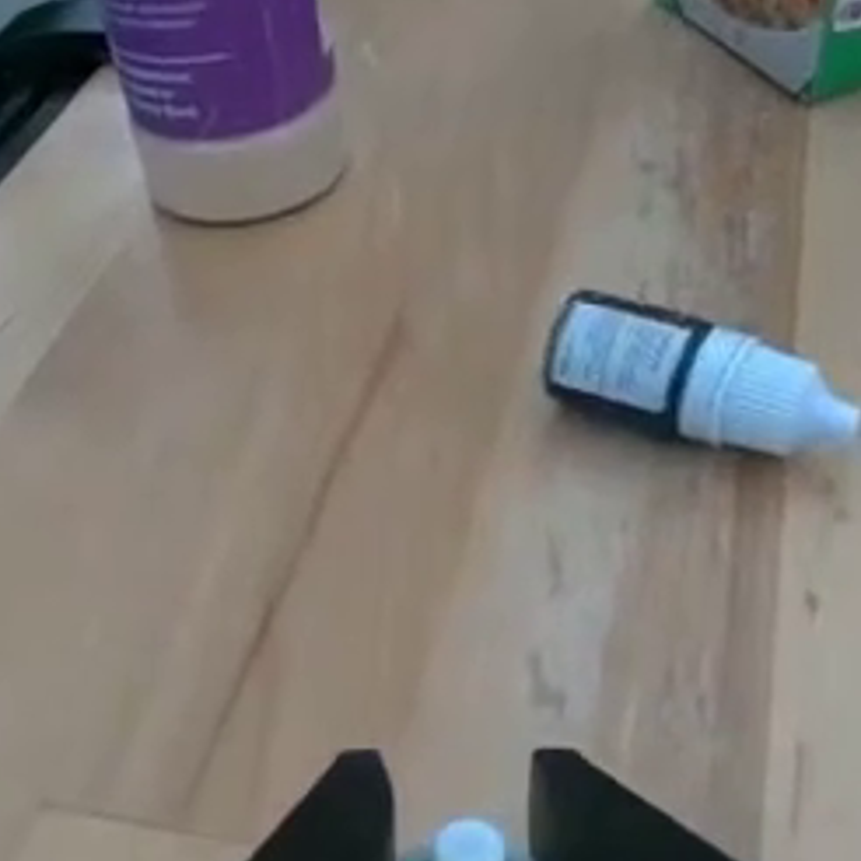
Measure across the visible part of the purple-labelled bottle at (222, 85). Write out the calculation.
Real size ≈ 4.3 cm
Edges: (128, 108), (333, 59)
Size in pixels = √((333 - 128)² + (108 - 59)²) = 211 px
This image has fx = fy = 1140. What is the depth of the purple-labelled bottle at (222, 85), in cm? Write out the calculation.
Depth = focal length × real size / size in pixels = 1140 × 4.3 / 211 = 23.2 cm
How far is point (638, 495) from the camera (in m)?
0.18
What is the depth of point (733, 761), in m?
0.15
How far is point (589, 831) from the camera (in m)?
0.09
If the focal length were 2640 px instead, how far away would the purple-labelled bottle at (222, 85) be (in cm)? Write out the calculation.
Depth = focal length × real size / size in pixels = 2640 × 4.3 / 211 = 53.8 cm
